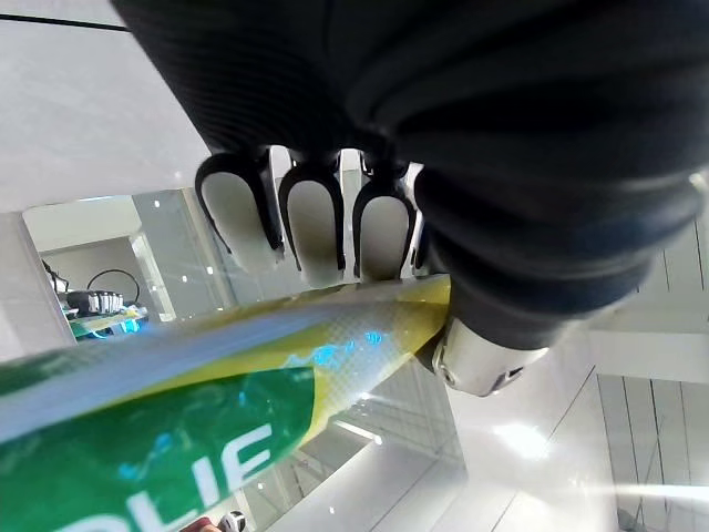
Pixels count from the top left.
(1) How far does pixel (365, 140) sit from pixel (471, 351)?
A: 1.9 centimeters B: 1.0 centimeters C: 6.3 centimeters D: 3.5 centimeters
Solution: C
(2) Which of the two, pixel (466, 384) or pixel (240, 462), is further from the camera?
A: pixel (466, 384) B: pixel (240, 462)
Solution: A
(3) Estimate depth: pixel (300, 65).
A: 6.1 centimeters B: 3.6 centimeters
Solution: A
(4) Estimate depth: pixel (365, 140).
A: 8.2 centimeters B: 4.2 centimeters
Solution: A
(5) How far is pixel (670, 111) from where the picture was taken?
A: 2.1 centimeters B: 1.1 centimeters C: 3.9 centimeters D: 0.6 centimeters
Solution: C
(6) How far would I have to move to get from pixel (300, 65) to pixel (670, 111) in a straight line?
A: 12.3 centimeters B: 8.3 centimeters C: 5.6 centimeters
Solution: C
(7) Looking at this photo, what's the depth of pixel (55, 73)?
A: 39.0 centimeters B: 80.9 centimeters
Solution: A
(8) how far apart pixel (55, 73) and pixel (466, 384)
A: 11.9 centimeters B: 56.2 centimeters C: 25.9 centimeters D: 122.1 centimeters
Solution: B
